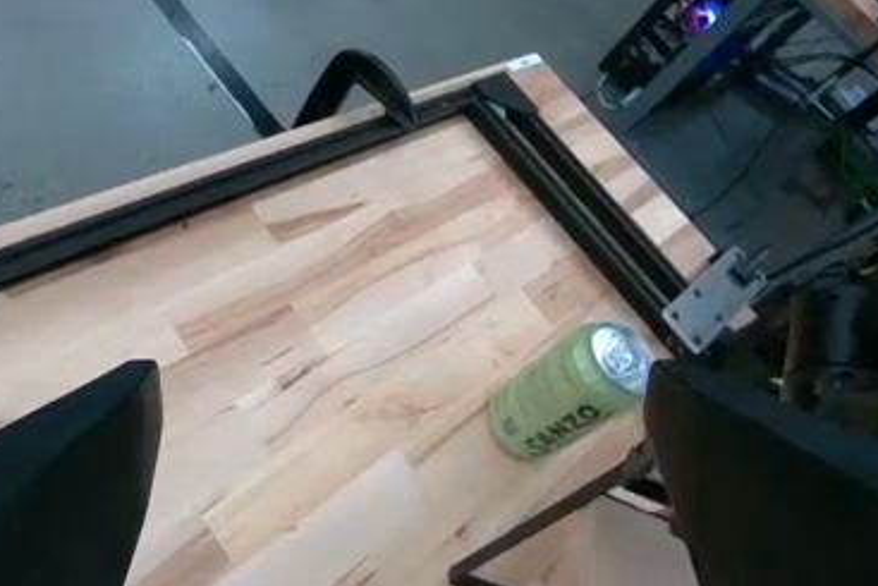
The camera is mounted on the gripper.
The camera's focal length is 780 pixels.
The physical width of the green Sanzo can comes out to 7 centimetres.
In the real world, the longest dimension of the green Sanzo can is about 13 centimetres.
The distance from the camera to the green Sanzo can is 54 centimetres.
